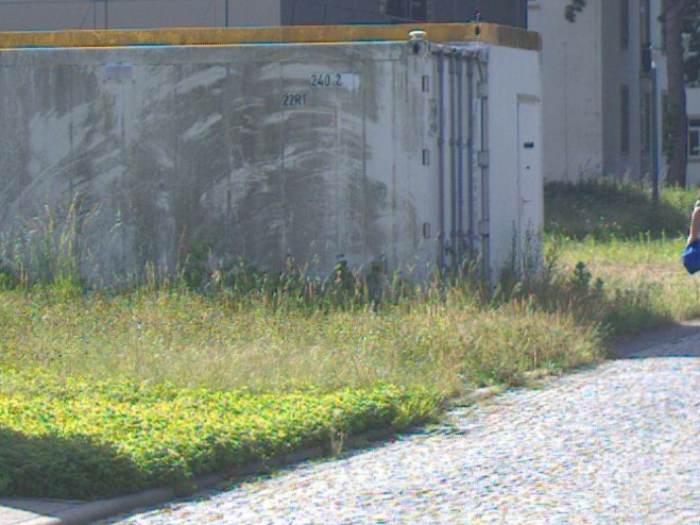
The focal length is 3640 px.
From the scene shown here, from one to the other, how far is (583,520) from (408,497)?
1479mm

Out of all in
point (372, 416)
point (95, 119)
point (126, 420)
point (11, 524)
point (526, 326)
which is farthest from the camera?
point (95, 119)

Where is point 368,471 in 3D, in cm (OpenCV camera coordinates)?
(9, 107, 1872)

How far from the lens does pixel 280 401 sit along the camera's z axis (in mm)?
21580

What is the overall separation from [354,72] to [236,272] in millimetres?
2024

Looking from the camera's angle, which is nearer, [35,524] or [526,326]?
[35,524]

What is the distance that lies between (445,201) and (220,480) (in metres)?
14.1

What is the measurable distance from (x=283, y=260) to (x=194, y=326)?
347 cm

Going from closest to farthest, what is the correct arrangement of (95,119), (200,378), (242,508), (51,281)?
(242,508), (200,378), (51,281), (95,119)

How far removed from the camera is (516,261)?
31.7 m

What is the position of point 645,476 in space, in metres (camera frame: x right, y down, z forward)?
(1.45, 1.05, 18.10)

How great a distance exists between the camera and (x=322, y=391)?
21513 mm

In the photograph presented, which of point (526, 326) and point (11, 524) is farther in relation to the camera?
point (526, 326)

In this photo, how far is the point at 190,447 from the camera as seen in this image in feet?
58.2

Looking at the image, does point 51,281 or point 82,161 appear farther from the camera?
point 82,161

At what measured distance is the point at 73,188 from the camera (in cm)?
3252

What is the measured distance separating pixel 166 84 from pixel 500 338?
23.3 ft

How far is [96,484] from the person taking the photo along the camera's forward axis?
16990mm

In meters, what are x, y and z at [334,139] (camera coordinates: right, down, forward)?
(-0.14, -1.07, 31.89)

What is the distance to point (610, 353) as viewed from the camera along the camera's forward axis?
92.4 feet

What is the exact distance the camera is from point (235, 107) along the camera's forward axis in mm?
32103

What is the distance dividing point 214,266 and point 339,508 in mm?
15757

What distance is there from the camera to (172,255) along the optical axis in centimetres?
3228
